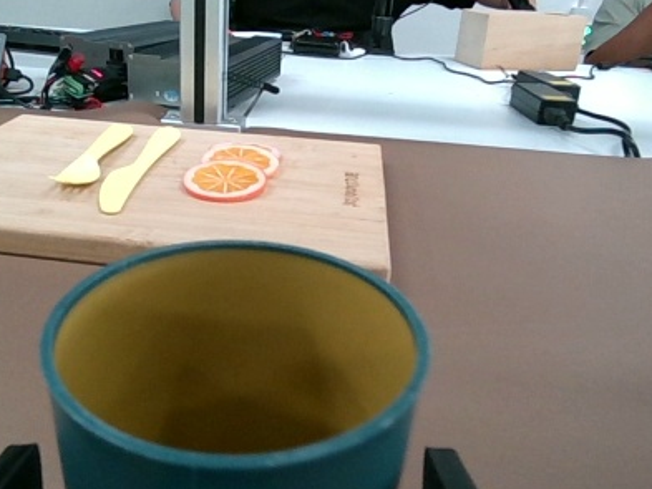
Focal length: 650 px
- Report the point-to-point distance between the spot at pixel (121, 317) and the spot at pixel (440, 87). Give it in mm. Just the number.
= 896
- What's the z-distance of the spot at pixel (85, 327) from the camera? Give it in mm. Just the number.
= 135
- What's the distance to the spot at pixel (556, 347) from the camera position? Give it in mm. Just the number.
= 326
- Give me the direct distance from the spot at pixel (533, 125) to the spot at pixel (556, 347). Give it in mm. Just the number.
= 520
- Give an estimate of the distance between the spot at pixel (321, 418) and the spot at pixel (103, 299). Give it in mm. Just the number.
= 61
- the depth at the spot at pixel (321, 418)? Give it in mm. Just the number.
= 160
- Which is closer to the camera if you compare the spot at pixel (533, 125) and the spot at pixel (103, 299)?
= spot at pixel (103, 299)
